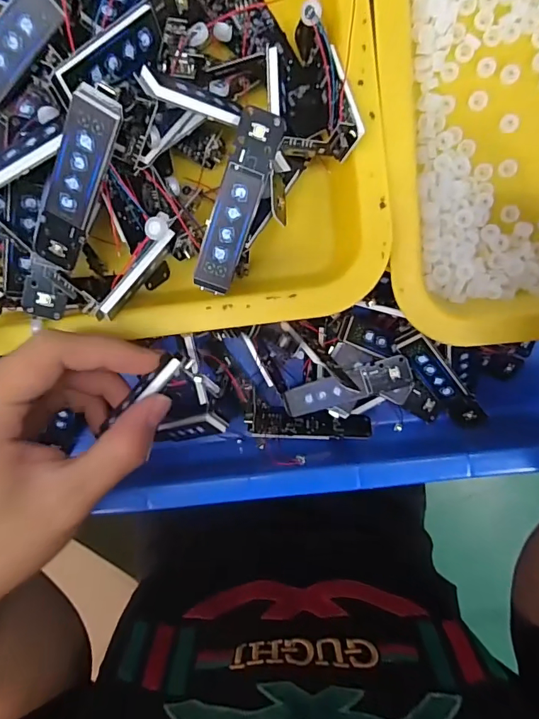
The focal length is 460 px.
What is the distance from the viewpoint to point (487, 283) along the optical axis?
0.762ft

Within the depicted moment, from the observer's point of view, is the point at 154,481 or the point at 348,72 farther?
the point at 154,481

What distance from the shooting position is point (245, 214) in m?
0.20

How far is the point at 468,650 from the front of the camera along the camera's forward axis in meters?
0.29

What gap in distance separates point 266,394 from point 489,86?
0.703ft

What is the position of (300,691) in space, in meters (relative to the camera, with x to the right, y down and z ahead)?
(0.017, 0.190, 0.263)

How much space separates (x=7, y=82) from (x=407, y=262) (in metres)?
0.19

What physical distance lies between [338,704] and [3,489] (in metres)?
0.22

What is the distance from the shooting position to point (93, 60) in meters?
0.18

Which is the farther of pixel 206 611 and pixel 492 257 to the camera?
pixel 206 611

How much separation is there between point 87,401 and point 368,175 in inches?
6.68

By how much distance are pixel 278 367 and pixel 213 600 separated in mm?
190

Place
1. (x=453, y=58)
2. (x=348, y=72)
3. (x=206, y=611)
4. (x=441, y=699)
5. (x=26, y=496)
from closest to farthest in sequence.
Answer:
(x=26, y=496) < (x=348, y=72) < (x=453, y=58) < (x=441, y=699) < (x=206, y=611)

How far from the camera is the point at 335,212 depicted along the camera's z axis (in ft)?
0.77

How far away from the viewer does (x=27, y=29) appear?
0.18 m

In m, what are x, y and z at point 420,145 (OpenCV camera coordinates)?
(0.075, -0.106, 0.227)

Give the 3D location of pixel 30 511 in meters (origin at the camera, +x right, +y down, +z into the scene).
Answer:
(-0.090, 0.057, 0.173)

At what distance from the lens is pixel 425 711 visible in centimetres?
25.6

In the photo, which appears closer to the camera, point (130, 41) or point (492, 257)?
point (130, 41)

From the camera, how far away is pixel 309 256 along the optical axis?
23.9 centimetres

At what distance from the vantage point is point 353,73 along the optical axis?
0.20 m

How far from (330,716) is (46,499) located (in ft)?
0.64

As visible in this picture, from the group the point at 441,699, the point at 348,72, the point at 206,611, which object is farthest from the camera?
the point at 206,611
